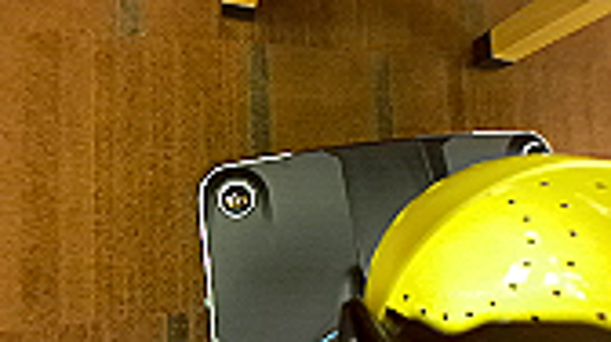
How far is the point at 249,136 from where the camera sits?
0.783 metres

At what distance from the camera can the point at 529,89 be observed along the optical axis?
0.985 m

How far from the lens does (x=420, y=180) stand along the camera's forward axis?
1.924ft

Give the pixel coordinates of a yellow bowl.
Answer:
[496, 241]

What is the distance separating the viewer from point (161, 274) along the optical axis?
72.2 cm

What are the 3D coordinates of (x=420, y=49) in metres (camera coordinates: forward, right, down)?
(0.908, 0.315, -0.336)

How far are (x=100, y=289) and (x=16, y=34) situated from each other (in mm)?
571

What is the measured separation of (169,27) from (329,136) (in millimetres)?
453

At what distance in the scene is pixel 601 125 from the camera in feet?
3.378

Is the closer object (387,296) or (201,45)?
(387,296)

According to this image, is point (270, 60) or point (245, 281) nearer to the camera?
point (245, 281)

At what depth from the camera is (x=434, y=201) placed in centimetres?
13.0

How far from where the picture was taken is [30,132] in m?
0.698

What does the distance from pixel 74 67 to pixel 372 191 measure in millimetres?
690

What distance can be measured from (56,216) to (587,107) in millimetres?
1468

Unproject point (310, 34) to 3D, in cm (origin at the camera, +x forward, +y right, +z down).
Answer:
(84.1, 1.4, -34.8)

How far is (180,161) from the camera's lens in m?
0.746

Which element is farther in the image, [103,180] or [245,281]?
[103,180]
